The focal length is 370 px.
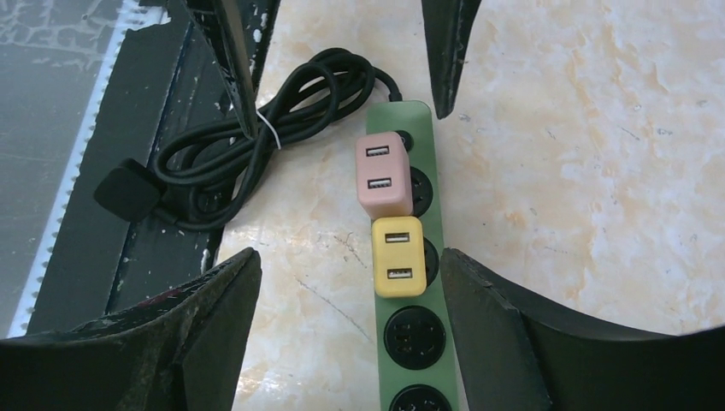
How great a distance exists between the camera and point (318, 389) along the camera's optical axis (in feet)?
0.803

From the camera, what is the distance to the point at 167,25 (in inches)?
12.23

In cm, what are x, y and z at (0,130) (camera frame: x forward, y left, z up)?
(29.6, 29.3, 6.3)

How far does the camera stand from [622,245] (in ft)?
0.833

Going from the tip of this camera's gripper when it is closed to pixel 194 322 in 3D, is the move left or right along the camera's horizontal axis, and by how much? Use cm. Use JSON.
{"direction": "left", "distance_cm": 3.7}

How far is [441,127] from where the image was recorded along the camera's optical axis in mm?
281

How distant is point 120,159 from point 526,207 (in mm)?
307

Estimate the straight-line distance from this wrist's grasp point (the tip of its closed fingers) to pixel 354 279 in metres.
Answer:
0.114

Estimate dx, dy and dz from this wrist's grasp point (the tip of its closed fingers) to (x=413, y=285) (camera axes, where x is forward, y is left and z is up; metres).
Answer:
(0.033, -0.029, -0.018)

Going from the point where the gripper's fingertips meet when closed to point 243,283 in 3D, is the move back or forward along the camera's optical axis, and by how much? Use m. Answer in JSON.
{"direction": "back", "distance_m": 0.022}

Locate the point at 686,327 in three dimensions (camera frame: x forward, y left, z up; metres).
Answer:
(0.240, -0.212, -0.078)

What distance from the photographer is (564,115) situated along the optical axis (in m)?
0.277

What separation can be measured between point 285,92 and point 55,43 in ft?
0.740

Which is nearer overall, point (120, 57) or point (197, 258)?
point (197, 258)

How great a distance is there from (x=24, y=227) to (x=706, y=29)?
0.547 metres

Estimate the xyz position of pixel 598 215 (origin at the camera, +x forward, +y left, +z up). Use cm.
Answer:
(25.9, -16.6, -0.5)

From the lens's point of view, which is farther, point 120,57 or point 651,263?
point 120,57

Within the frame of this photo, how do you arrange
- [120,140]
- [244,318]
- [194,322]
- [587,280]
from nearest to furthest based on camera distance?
1. [194,322]
2. [244,318]
3. [587,280]
4. [120,140]

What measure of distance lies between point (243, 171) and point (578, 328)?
0.257 m

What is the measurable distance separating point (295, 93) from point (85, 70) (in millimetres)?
189

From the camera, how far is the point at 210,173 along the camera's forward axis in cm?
24.8

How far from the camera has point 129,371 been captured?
2.49 inches

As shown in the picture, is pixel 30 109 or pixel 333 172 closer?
pixel 333 172

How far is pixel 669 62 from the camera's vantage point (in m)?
0.282

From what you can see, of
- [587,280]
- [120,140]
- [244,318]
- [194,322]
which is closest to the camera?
[194,322]

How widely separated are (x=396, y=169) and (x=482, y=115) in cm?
12.6

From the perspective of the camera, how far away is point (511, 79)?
0.287 m
